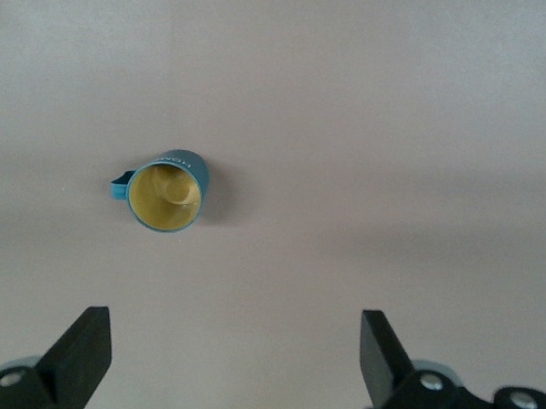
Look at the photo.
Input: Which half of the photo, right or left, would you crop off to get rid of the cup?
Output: left
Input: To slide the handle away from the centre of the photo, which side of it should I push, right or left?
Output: right
